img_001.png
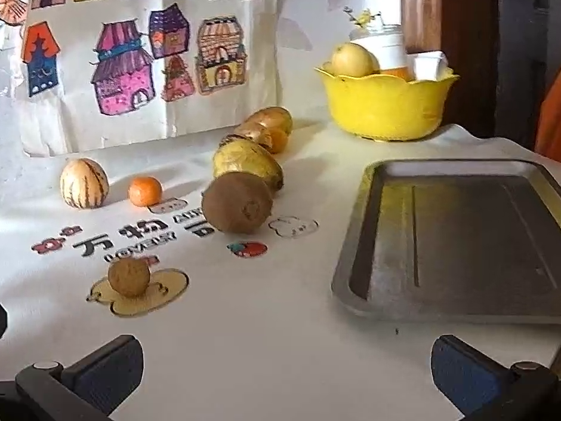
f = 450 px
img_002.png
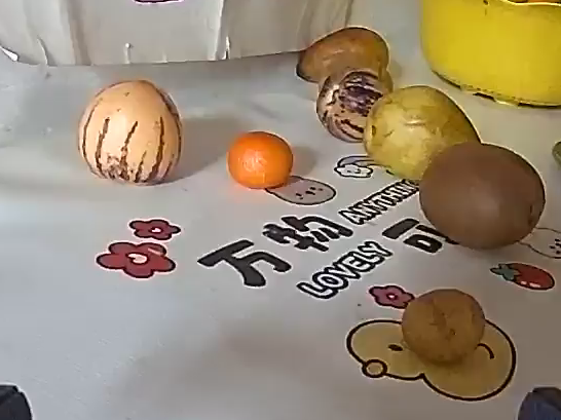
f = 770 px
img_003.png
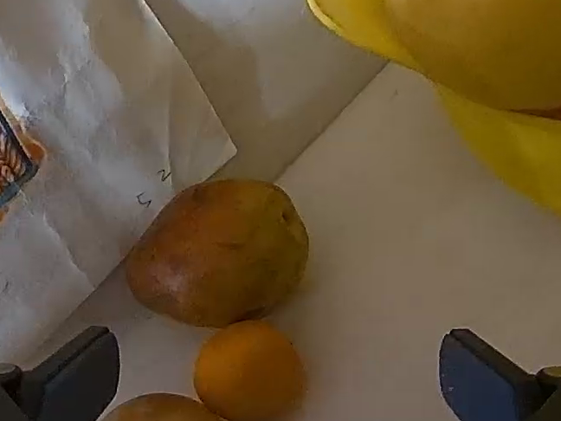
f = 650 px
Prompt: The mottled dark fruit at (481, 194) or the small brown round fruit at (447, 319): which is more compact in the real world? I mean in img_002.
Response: small brown round fruit

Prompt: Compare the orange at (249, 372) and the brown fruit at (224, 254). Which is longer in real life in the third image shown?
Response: brown fruit

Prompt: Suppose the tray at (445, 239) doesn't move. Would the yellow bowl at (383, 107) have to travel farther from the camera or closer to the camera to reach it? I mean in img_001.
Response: closer

